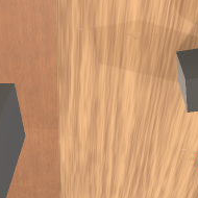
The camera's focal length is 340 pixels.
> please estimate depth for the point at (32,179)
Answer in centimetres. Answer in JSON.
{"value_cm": 145.0}
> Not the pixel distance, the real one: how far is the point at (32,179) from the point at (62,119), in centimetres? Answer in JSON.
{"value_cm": 118.6}
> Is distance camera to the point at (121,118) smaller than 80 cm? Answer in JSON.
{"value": true}
